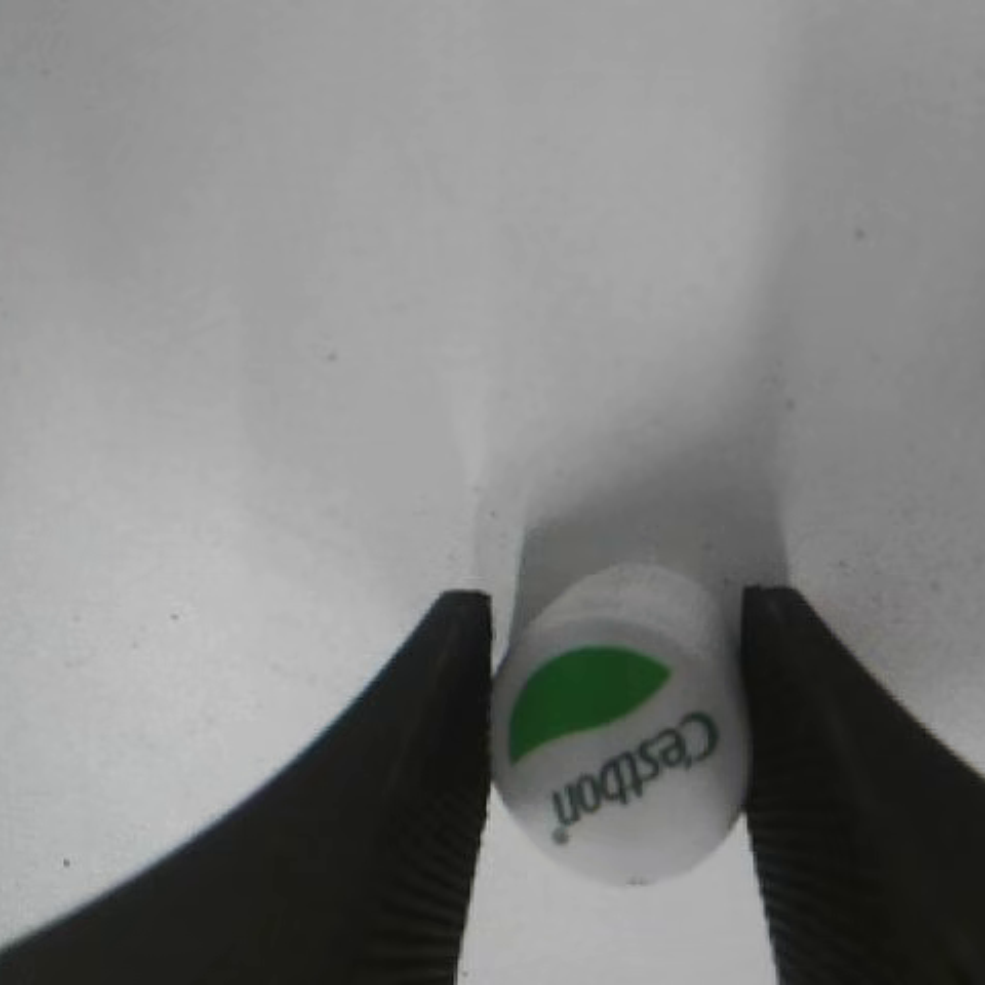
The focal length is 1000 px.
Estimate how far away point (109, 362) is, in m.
0.133
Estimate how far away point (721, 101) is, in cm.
11.1
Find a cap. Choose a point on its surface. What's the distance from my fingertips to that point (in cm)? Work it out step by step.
Where the fingertips would meet: at (621, 665), depth ≈ 12.1 cm
Cap: at (618, 752), depth ≈ 11.4 cm
Forward = object depth - fingertip depth = 11.4 - 12.1 = -0.7 cm
Right of the fingertips ≈ 0.0 cm
Down from the fingertips ≈ 0.8 cm
Total distance = sqrt(forward^2 + right^2 + down^2) = sqrt((-0.7)^2 + 0.0^2 + 0.8^2) = 1.1 cm
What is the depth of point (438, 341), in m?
0.124
